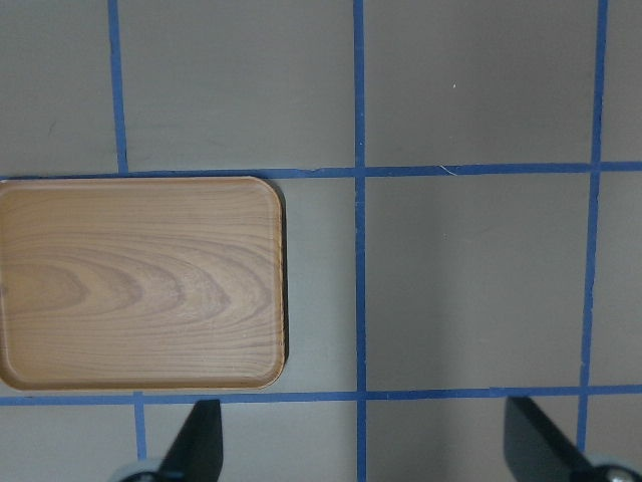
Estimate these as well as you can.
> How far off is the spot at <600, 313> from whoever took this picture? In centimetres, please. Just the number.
49.8
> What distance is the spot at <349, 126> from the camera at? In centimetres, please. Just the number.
47.6
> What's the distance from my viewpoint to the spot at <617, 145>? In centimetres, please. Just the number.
47.8
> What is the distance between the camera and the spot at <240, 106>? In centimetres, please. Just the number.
47.4
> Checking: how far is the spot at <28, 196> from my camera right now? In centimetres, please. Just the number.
48.1
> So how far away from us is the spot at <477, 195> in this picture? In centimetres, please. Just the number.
48.4
